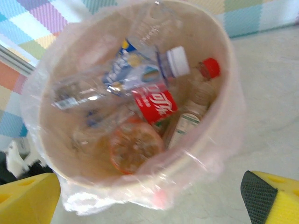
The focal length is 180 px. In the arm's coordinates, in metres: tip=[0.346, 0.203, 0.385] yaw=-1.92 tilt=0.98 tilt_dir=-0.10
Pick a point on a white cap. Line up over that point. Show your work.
White cap: at (178, 61)
Going straight down, the gripper lands at: (209, 200)
Error right in the picture ≈ 0.012 m, ignoring height (the point only appears left of the landing spot because of the viewpoint)
Error up in the picture ≈ 0.132 m
Picture right, in the arm's axes = (cos(yaw), sin(yaw)) = (cos(-1.92), sin(-1.92)) = (-0.342, -0.940)
Picture up, in the arm's axes = (-sin(yaw), cos(yaw)) = (0.940, -0.342)
Move = error right × picture right + error up × picture up = 0.012 × (-0.342, -0.940) + 0.132 × (0.940, -0.342) = (0.120, -0.056) m
New position = tip + move = (0.346, 0.203) + (0.120, -0.056) = (0.466, 0.147) m
Length of the move = √(0.120² + (-0.056)²) = 0.132 m
Lined up already (within 0.02 m)? 0.132 ≥ 0.02, so no
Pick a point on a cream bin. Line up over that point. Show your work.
Cream bin: at (219, 140)
Going straight down, the gripper lands at: (209, 200)
Error right in the picture ≈ 0.037 m
Error up in the picture ≈ 0.040 m
Picture right, in the arm's axes = (cos(yaw), sin(yaw)) = (cos(-1.92), sin(-1.92)) = (-0.342, -0.940)
Picture up, in the arm's axes = (-sin(yaw), cos(yaw)) = (0.940, -0.342)
Move = error right × picture right + error up × picture up = 0.037 × (-0.342, -0.940) + 0.040 × (0.940, -0.342) = (0.025, -0.048) m
New position = tip + move = (0.346, 0.203) + (0.025, -0.048) = (0.371, 0.155) m
Length of the move = √(0.025² + (-0.048)²) = 0.054 m
Lined up already (within 0.02 m)? 0.054 ≥ 0.02, so no
